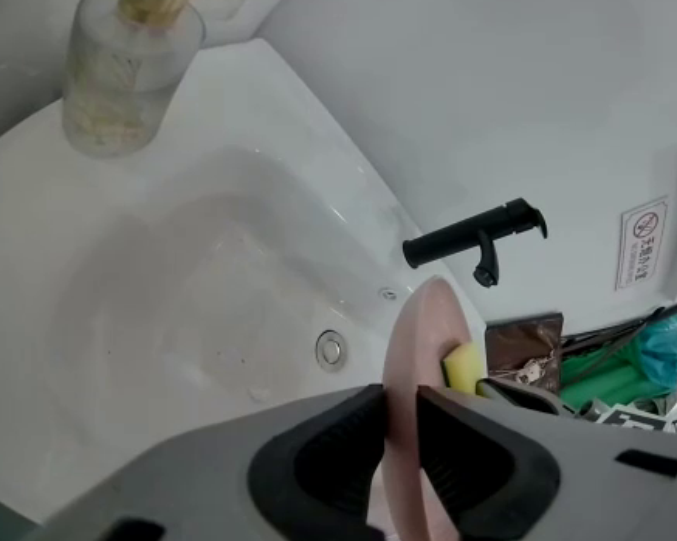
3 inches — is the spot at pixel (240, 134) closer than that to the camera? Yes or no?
No

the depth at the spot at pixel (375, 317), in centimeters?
Roughly 36.2 centimeters

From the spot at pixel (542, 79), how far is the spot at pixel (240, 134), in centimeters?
Roughly 35.5 centimeters

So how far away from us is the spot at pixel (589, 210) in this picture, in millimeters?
Roughly 252 millimeters

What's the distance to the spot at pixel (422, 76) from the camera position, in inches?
Roughly 9.1 inches

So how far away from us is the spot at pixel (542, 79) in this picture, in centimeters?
Roughly 17.1 centimeters

